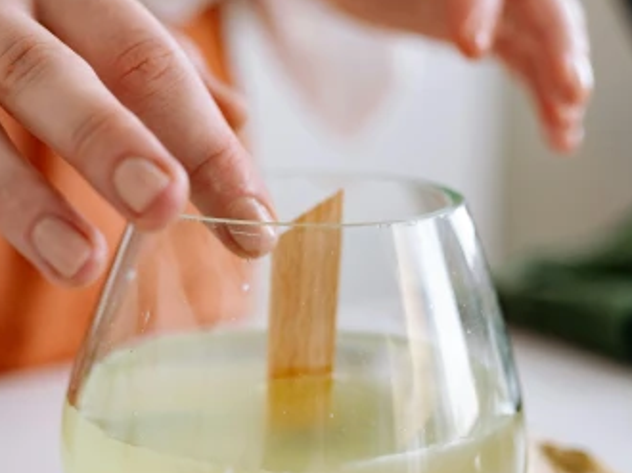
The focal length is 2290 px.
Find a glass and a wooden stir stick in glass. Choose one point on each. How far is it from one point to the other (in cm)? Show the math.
Glass: pixel (301, 441), depth: about 48.7 cm
Wooden stir stick in glass: pixel (303, 324), depth: about 50.2 cm
Gap in the image plane: about 2.4 cm
Depth gap = 50.2 - 48.7 = 1.5 cm
Distance = sqrt(gap in the image plane^2 + depth gap^2) = sqrt(2.4^2 + 1.5^2) = 2.8 cm
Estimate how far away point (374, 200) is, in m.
0.56
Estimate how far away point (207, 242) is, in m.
0.50
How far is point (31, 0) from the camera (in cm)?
51.9
